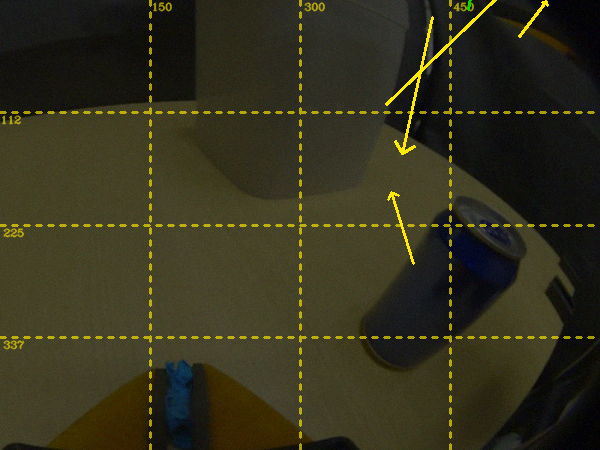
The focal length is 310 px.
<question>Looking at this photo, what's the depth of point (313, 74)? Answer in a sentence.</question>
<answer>The distance from the camera to point (313, 74) comes out to 26.6 cm.</answer>
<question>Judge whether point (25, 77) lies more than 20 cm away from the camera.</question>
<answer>yep</answer>
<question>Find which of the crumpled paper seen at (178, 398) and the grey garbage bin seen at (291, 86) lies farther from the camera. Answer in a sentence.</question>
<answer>Between the crumpled paper seen at (178, 398) and the grey garbage bin seen at (291, 86), the one lying at greater depth is the grey garbage bin.</answer>
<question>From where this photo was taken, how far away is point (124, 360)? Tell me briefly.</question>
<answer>The range from the camera to point (124, 360) is 14.5 cm.</answer>
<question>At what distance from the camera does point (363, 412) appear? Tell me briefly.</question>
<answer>Point (363, 412) appears at a camera distance of 16.7 cm.</answer>
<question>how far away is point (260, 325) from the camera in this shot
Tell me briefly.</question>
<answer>The range from the camera to point (260, 325) is 20.2 cm.</answer>
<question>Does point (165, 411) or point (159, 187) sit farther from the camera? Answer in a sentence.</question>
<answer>Given point (165, 411) and point (159, 187), the farther one from the lens is point (159, 187).</answer>
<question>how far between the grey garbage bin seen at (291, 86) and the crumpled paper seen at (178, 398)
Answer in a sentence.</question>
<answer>The real-world distance between the grey garbage bin seen at (291, 86) and the crumpled paper seen at (178, 398) is approximately 28.6 cm.</answer>
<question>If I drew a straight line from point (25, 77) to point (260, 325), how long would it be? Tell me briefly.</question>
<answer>The distance separating point (25, 77) and point (260, 325) is roughly 74.6 cm.</answer>
